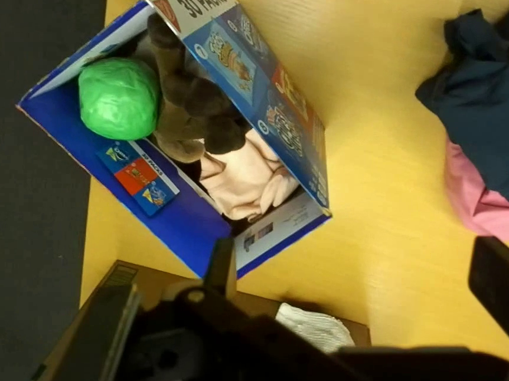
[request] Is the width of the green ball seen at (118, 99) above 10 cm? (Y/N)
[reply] N
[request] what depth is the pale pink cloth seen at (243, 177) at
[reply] 49.8 cm
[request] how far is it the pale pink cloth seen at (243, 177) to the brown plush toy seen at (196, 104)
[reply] 16.1 cm
